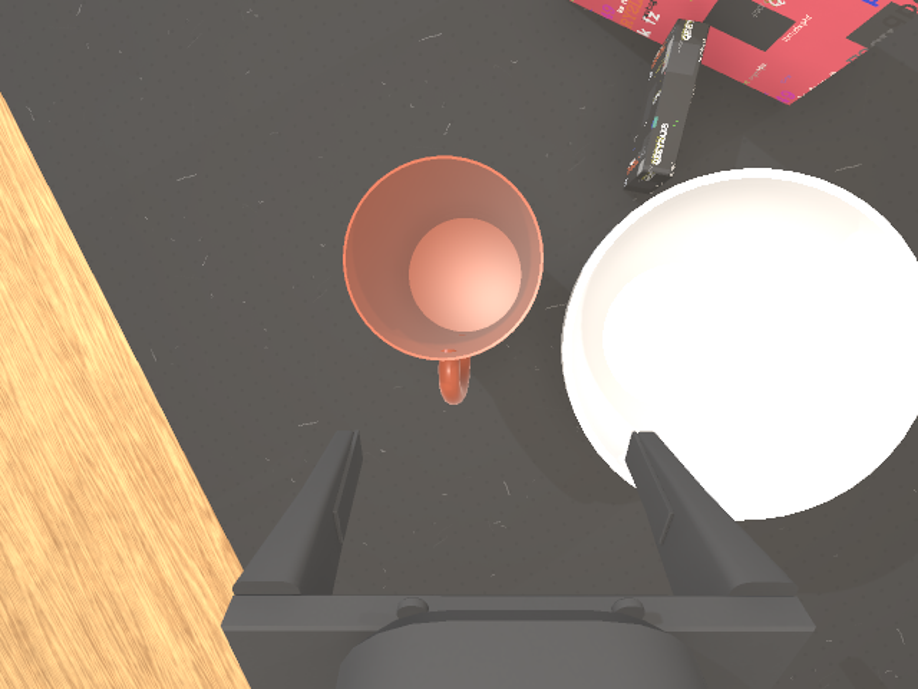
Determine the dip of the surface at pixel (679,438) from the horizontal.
Around 59°
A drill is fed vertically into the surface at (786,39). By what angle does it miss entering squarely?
Around 90°
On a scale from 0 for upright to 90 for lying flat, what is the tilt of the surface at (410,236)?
Around 3°
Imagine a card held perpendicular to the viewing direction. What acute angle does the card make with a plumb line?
Around 82°
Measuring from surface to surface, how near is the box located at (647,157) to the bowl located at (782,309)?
Around 1.6 cm
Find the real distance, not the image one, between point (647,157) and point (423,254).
Around 14.2 cm
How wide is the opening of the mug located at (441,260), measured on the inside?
Around 8.3 cm
